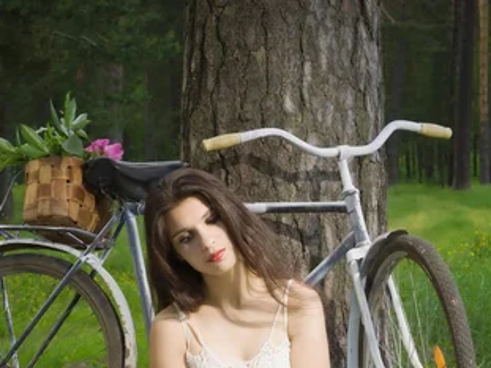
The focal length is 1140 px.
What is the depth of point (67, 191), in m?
4.020
